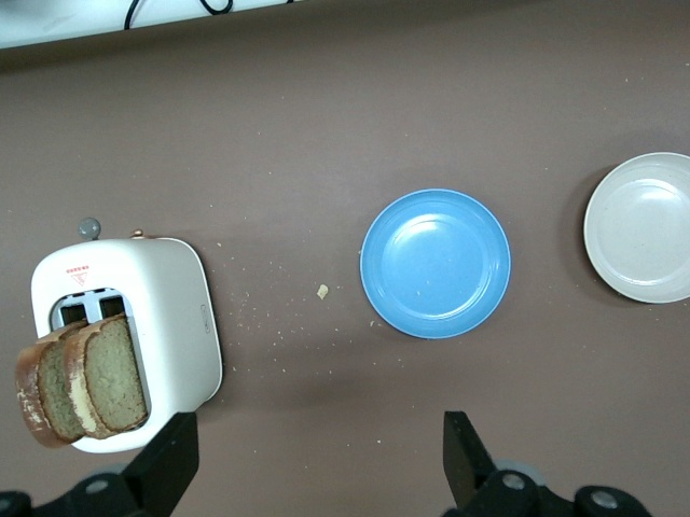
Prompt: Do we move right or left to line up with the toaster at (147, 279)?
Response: Left

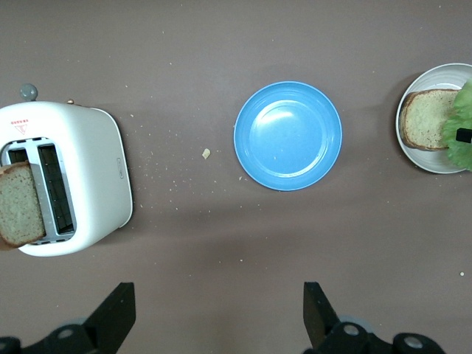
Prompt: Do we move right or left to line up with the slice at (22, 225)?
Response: Left

